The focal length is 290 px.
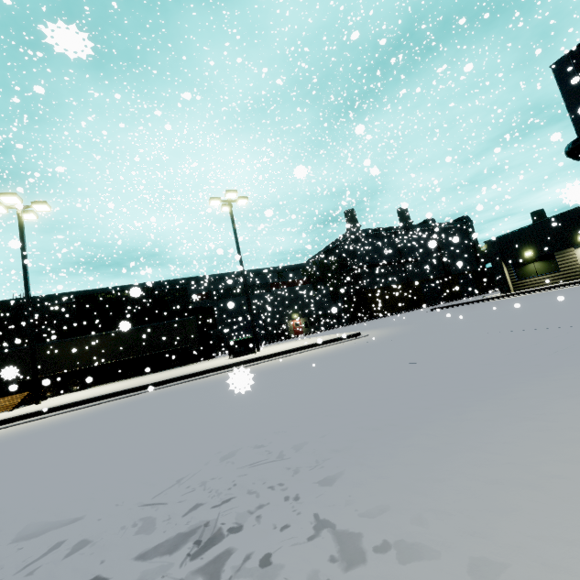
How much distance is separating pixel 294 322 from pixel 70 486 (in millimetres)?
41748

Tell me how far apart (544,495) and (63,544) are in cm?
284

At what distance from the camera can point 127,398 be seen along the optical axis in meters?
10.2

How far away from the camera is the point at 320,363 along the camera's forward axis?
8.26 meters

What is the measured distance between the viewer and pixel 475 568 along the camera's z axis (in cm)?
114

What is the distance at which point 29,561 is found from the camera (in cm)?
182

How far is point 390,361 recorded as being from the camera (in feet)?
20.1

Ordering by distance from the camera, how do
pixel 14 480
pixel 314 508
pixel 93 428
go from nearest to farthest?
pixel 314 508, pixel 14 480, pixel 93 428

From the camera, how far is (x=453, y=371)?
413cm

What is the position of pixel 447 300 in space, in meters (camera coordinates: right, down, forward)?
(30.57, 2.20, 57.05)

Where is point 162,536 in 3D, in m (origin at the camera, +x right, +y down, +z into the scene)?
(-0.77, 1.49, 1.76)

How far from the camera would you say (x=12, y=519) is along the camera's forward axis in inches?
95.8

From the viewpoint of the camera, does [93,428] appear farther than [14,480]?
Yes

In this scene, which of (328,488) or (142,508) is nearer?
(328,488)

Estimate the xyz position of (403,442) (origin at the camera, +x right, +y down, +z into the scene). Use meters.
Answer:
(0.90, 1.21, 2.32)

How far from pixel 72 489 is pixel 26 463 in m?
2.30

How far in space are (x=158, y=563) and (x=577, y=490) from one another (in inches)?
84.3

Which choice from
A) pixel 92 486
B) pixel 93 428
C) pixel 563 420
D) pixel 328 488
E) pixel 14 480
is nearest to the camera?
pixel 328 488

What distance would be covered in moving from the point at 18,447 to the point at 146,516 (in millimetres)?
5660

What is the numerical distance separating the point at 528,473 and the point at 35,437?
850cm

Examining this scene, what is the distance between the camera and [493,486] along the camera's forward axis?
158 cm

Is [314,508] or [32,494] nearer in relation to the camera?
[314,508]

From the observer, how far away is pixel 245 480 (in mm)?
2254
